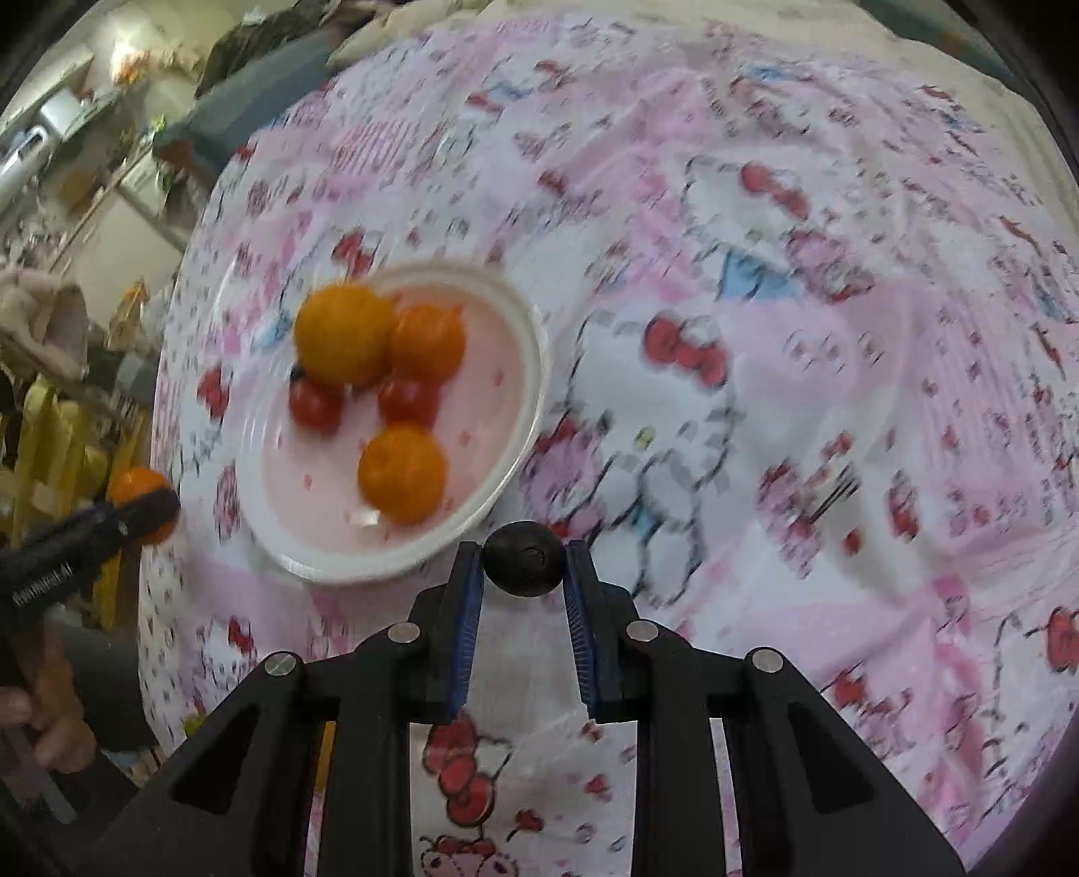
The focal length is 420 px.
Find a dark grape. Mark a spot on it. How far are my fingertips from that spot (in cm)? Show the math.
Where the fingertips would meet: pixel (526, 564), depth ~ 12.9 cm
Dark grape: pixel (525, 560), depth ~ 12.0 cm
Forward = object depth - fingertip depth = 12.0 - 12.9 = -0.9 cm
Right of the fingertips ~ -0.1 cm
Down from the fingertips ~ -0.4 cm
Distance = sqrt(forward**2 + right**2 + down**2) = sqrt((-0.9)**2 + (-0.1)**2 + (-0.4)**2) = 1.0 cm
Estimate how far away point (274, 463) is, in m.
0.227
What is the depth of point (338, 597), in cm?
19.5
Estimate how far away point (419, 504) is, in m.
0.181
